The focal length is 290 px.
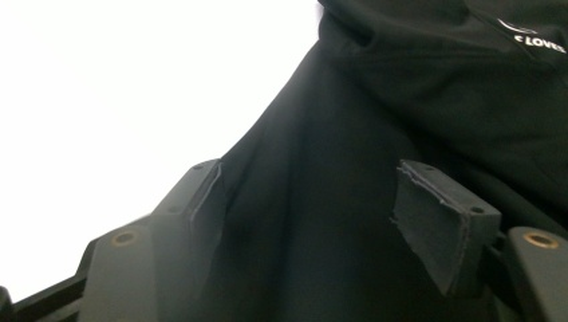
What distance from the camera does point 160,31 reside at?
21.8 cm

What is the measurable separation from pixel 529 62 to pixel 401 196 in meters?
0.103

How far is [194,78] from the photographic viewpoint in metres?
0.186

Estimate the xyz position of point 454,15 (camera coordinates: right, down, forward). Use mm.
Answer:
(101, -86, 171)

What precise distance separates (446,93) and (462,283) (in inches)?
3.56

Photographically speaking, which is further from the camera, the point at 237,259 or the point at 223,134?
the point at 223,134

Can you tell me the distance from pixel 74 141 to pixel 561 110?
0.242 meters

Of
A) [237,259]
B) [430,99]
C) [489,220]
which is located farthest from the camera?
[430,99]

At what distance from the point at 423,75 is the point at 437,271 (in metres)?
0.093

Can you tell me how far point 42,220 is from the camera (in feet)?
0.458

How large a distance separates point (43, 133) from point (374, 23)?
19.7 centimetres

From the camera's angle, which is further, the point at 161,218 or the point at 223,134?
the point at 223,134

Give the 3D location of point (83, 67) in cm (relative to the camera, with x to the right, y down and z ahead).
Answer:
(-13.9, -6.5, 20.1)

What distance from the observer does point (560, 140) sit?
0.115 meters

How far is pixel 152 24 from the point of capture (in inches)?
8.81

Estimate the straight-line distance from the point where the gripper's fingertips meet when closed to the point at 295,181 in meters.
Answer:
0.012

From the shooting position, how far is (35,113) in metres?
0.180

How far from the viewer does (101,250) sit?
2.42 inches

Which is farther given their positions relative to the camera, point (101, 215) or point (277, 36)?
point (277, 36)

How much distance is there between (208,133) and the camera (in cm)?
16.1

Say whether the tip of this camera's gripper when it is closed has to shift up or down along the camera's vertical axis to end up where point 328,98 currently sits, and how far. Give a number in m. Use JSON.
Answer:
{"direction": "up", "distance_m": 0.041}

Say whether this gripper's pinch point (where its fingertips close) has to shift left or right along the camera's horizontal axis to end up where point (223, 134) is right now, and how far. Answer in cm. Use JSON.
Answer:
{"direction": "left", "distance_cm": 4.2}

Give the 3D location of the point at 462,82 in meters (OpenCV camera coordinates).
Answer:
(0.080, -0.035, 0.129)

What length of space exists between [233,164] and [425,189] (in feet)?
0.265

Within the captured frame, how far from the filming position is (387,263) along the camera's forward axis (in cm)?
9.7

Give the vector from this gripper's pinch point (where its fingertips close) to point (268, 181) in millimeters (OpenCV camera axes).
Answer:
(-15, 2, 10)

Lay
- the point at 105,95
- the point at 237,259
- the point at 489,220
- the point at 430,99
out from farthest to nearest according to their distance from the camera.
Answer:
the point at 105,95 → the point at 430,99 → the point at 237,259 → the point at 489,220
